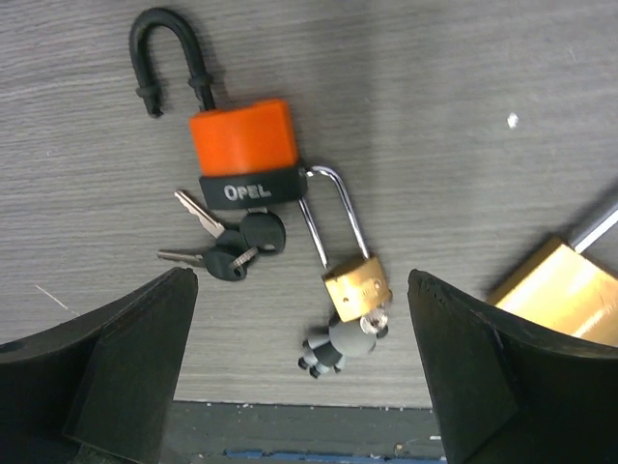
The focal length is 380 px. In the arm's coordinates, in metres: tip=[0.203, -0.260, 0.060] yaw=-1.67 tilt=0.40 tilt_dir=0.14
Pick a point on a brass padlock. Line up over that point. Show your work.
Brass padlock: at (357, 285)
Spot straight below the gripper: (311, 227)
Gap right in the image ≈ 0.025 m
Gap up in the image ≈ -0.025 m
Image right, in the arm's axes = (cos(yaw), sin(yaw)) = (cos(-1.67), sin(-1.67)) = (-0.099, -0.995)
Image up, in the arm's axes = (-sin(yaw), cos(yaw)) = (0.995, -0.099)
Move = gap right · image right + gap up · image up = 0.025 · (-0.099, -0.995) + (-0.025) · (0.995, -0.099) = (-0.027, -0.022) m
New position = tip + move = (0.203, -0.260) + (-0.027, -0.022) = (0.176, -0.282) m
Length of the move = √((-0.027)² + (-0.022)²) = 0.035 m
Already lined up (within 0.02 m)? 0.035 ≥ 0.02, so no
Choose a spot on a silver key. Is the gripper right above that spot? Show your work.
Silver key: at (210, 224)
Spot straight below the gripper: (311, 227)
Gap right in the image ≈ -0.053 m
Gap up in the image ≈ -0.002 m
Image right, in the arm's axes = (cos(yaw), sin(yaw)) = (cos(-1.67), sin(-1.67)) = (-0.099, -0.995)
Image up, in the arm's axes = (-sin(yaw), cos(yaw)) = (0.995, -0.099)
Move = gap right · image right + gap up · image up = -0.053 · (-0.099, -0.995) + (-0.002) · (0.995, -0.099) = (0.003, 0.053) m
New position = tip + move = (0.203, -0.260) + (0.003, 0.053) = (0.206, -0.207) m
Length of the move = √(0.003² + 0.053²) = 0.053 m
Lined up (within 0.02 m)? 0.053 ≥ 0.02, so no
